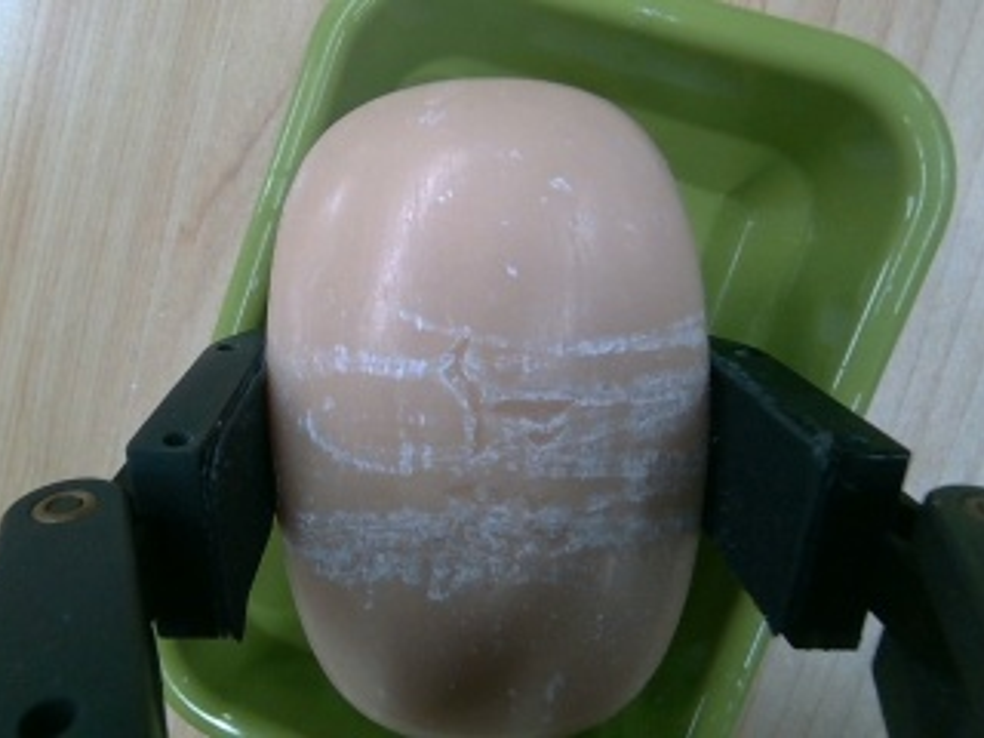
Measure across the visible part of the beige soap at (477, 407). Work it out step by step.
Real span ≈ 4.9 cm
Endpoints: (272, 407), (705, 407)
Span in pixels = 705 - 272 = 433 px
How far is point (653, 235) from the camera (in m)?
0.07
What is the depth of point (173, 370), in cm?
14.0
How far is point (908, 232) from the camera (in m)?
0.09
